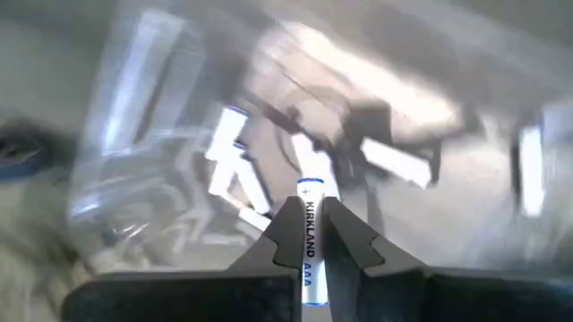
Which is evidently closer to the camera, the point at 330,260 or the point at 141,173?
the point at 330,260

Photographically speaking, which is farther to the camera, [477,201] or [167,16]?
[167,16]

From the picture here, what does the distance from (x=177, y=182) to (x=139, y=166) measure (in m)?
0.043

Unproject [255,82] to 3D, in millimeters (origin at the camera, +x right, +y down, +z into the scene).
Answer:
(-24, -60, 226)

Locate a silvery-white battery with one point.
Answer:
(307,234)

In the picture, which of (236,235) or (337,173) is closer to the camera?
(337,173)

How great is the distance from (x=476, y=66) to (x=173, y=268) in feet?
0.995

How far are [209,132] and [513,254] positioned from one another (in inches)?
9.59

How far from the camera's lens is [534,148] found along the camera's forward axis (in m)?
0.183

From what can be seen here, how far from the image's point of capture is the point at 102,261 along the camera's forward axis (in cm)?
30.8

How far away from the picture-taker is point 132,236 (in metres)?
0.289

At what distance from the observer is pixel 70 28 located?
0.265m

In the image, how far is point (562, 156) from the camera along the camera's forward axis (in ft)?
0.591

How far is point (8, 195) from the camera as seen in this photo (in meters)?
0.331

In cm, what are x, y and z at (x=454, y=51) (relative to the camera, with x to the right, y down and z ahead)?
(11.0, -7.0, 18.6)

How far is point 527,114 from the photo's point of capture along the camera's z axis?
181 millimetres

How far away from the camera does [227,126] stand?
0.239 metres
